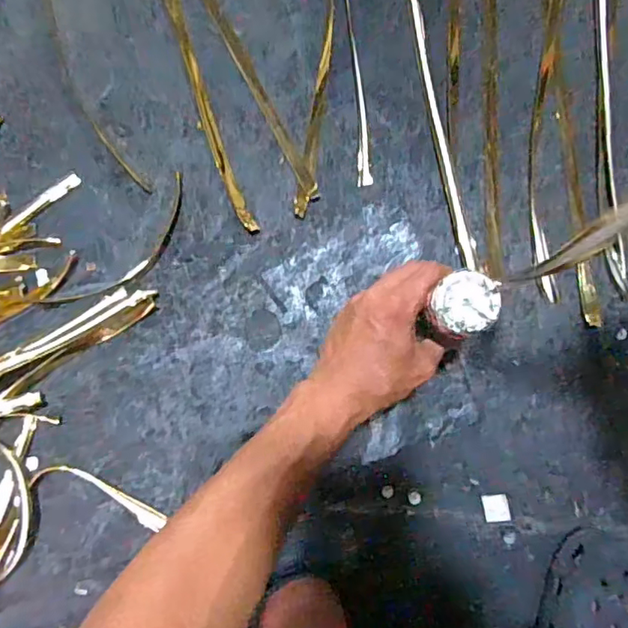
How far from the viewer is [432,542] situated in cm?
53.3

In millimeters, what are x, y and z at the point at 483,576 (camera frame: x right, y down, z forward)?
(156, 239, 523)

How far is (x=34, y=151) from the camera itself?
1.837 ft

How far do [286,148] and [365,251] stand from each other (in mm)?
141

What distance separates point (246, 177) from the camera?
0.568 m

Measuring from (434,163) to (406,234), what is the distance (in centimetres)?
8.9

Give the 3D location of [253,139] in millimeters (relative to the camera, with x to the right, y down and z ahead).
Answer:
(-65, -189, 573)

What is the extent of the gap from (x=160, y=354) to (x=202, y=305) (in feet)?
0.197

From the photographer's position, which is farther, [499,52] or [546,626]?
[499,52]

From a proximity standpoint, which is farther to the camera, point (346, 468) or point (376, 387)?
point (346, 468)

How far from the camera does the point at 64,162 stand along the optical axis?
55.9cm

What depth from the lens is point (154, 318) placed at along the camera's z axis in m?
0.528

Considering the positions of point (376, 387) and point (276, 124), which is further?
point (276, 124)

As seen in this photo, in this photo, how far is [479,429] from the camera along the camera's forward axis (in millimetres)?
541

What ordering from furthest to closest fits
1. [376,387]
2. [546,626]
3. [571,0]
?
1. [571,0]
2. [546,626]
3. [376,387]

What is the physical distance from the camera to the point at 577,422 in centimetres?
54.2

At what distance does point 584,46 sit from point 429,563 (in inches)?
21.54

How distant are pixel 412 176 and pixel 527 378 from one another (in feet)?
0.772

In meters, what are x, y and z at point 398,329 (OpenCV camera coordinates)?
(0.060, 0.010, 0.393)

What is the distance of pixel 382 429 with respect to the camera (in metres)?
0.542

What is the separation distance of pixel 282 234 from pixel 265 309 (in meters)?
0.078

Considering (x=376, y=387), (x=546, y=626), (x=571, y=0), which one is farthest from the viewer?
(x=571, y=0)

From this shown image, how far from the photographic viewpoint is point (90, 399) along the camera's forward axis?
51.5 centimetres
